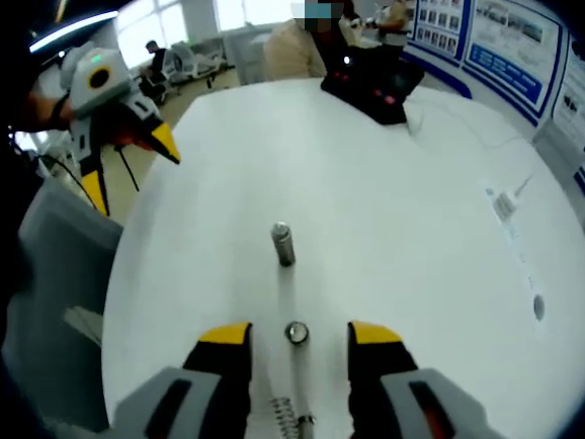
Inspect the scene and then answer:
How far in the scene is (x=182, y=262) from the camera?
211 mm

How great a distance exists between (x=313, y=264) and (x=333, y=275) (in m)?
0.022

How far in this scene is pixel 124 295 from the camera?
0.616 feet

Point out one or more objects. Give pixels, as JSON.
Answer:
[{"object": "loose spring", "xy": [289, 421]}]

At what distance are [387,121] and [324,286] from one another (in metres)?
0.324

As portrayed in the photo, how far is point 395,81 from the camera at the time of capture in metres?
0.309

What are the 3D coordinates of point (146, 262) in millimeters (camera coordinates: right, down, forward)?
(-181, 51, 213)

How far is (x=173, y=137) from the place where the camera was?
1.254 feet

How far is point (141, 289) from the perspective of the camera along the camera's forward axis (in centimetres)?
19.3

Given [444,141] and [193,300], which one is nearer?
[193,300]

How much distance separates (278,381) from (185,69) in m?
2.851

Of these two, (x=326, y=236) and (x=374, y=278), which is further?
(x=326, y=236)

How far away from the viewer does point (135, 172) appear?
169.1 centimetres

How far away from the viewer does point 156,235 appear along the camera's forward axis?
236mm

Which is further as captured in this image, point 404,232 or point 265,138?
point 265,138

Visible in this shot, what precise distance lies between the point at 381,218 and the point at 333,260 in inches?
3.02

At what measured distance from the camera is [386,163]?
0.281 metres

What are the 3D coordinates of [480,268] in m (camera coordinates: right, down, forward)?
(0.223, 0.057, 0.174)
